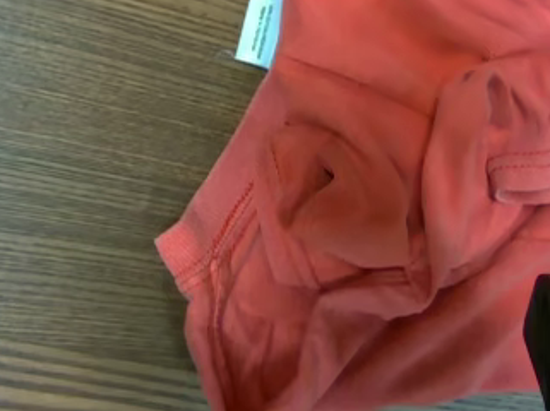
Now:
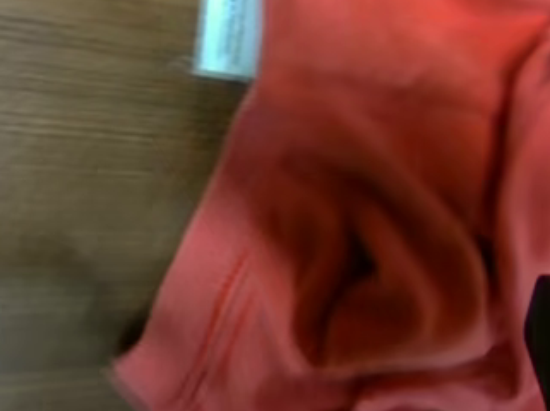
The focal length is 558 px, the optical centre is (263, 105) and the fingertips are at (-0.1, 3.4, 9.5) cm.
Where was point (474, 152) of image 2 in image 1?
[413, 136]
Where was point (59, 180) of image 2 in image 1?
[136, 120]
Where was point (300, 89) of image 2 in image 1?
[299, 75]
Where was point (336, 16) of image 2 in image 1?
[327, 34]
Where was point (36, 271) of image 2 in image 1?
[115, 177]
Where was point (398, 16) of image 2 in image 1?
[368, 40]
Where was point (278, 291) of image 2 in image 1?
[270, 199]
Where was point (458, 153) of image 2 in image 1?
[401, 134]
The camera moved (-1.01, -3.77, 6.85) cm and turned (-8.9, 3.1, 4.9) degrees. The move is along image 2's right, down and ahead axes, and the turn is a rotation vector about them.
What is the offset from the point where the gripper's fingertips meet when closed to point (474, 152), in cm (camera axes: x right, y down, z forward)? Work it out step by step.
In image 1: (413, 136)
Lens distortion: small
Corrected for the turn = (413, 136) rotated by (8.9, -3.1, -4.9) degrees = (380, 38)
Parallax in y = 38 − 152 = -114 px
Pixels from centre = 38 − 105 = -67 px
Depth = (focal length × move down − pixels from centre × move ahead) / parallax = (558 × (-3.77) − (-67) × 6.85) / (-114) = (-2103.66 − (-458.95)) / (-114) = -1644.71 / (-114) = 14.4 cm
Right of the camera = (x − centre x) × depth / focal length = (474 − 263) × 14.4 / 558 = 5.4 cm
Down from the camera = (y − centre y) × depth / focal length = (152 − 105) × 14.4 / 558 = 1.2 cm
From the fingertips = (right, down, depth) − fingertips = (5.4, 1.2, 14.4) − (-0.1, 3.4, 9.5) = (5.5, -2.2, 4.9) cm
Between the fingers? no
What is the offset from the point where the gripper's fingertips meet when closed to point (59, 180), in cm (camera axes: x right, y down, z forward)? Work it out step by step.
In image 1: (136, 120)
Lens distortion: small
Corrected for the turn = (136, 120) rotated by (8.9, -3.1, -4.9) degrees = (101, 45)
Parallax in y = 45 − 180 = -135 px
Pixels from centre = 45 − 105 = -60 px
Depth = (focal length × move down − pixels from centre × move ahead) / parallax = (558 × (-3.77) − (-60) × 6.85) / (-135) = (-2103.66 − (-411)) / (-135) = -1692.66 / (-135) = 12.5 cm
Right of the camera = (x − centre x) × depth / focal length = (59 − 263) × 12.5 / 558 = -4.6 cm
Down from the camera = (y − centre y) × depth / focal length = (180 − 105) × 12.5 / 558 = 1.7 cm
From the fingertips = (right, down, depth) − fingertips = (-4.6, 1.7, 12.5) − (-0.1, 3.4, 9.5) = (-4.5, -1.7, 3.0) cm
Between the fingers? no
